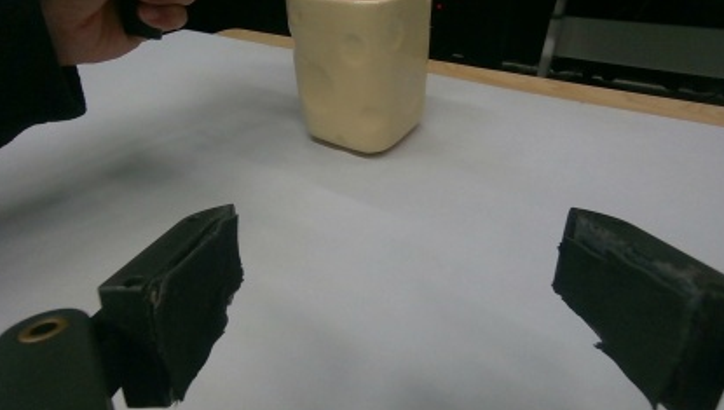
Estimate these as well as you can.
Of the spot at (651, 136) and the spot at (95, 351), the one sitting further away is the spot at (651, 136).
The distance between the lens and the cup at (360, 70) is 246 mm.
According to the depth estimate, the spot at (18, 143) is 337 mm from the camera.
